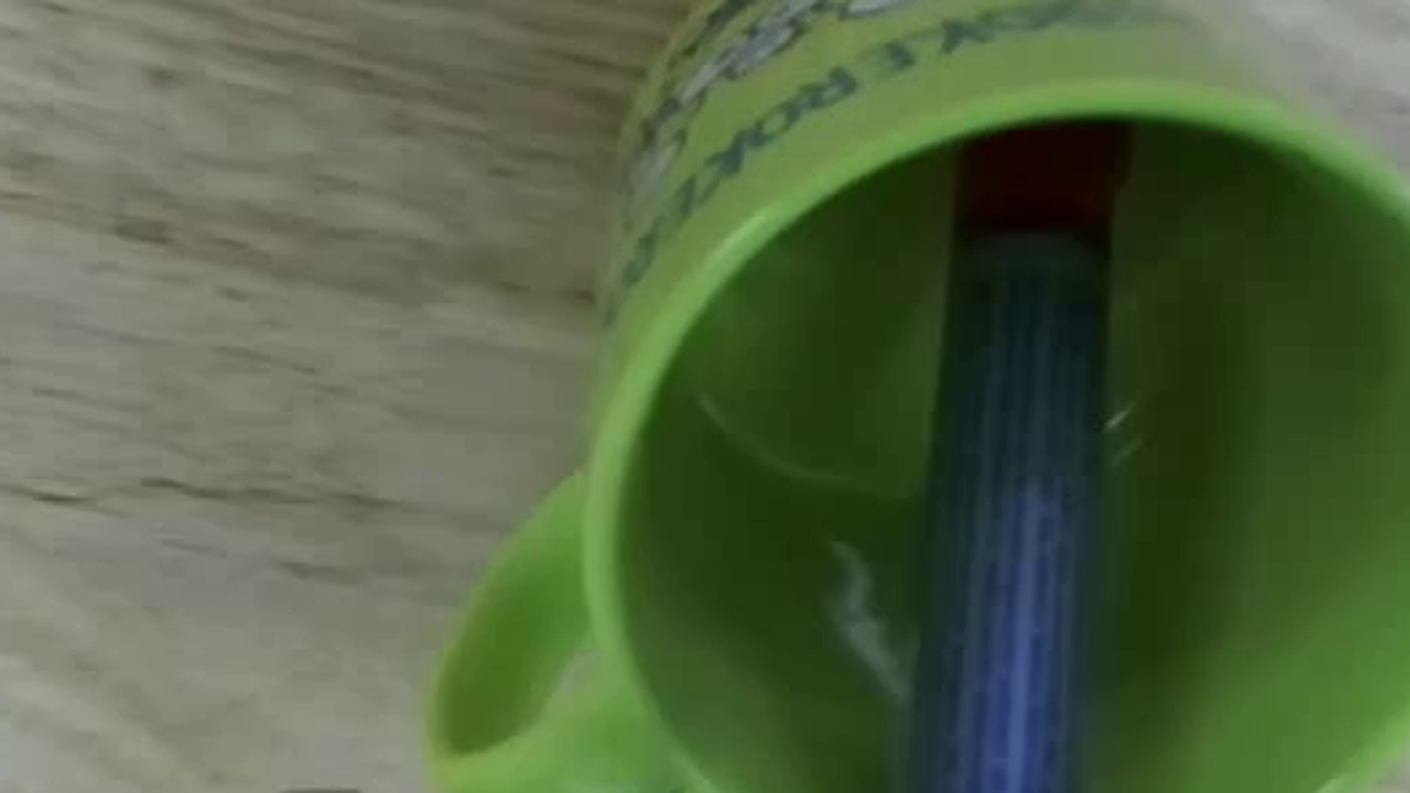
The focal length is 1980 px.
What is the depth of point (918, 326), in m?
0.270
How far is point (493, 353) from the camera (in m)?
0.278
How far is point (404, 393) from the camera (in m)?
0.282
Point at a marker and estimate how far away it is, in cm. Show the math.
Location: (1005, 599)
Opposite edges: (924, 597), (1088, 606)
Apparent size = sqrt((1088 - 924)^2 + (606 - 597)^2) = 164 px
Real size: about 1.6 cm
Depth = focal length * real size / apparent size = 1980 * 1.6 / 164 = 19.3 cm
